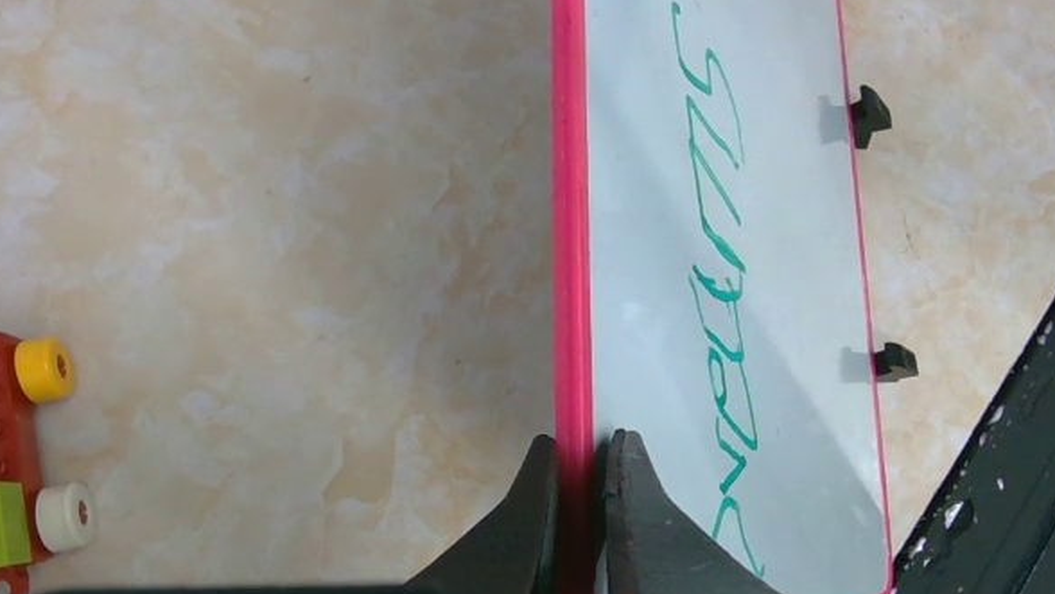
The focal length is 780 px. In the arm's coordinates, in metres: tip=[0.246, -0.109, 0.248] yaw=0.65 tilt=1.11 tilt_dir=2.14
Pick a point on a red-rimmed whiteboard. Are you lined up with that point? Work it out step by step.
Red-rimmed whiteboard: at (711, 261)
Spot straight below the gripper: (507, 502)
Offset right in the picture ≈ 0.040 m
Offset up in the picture ≈ 0.056 m
Picture right, in the arm's axes = (cos(yaw), sin(yaw)) = (cos(0.65), sin(0.65)) = (0.796, 0.605)
Picture up, in the arm's axes = (-sin(yaw), cos(yaw)) = (-0.605, 0.796)
Move = offset right * picture right + offset up * picture up = 0.040 * (0.796, 0.605) + 0.056 * (-0.605, 0.796) = (-0.002, 0.069) m
Target = tip + move = (0.246, -0.109) + (-0.002, 0.069) = (0.244, -0.040) m
Distance to move = sqrt((-0.002)^2 + 0.069^2) = 0.069 m
Lined up (within 0.02 m)? 0.069 >= 0.02, so no
